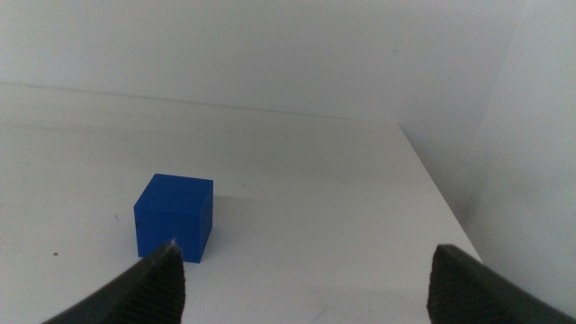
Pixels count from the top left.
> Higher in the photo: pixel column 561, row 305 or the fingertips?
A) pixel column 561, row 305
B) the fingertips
B
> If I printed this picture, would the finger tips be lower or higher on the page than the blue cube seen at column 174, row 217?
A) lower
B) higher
A
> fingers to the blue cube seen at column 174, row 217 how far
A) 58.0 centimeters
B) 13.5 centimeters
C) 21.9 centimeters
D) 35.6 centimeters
C
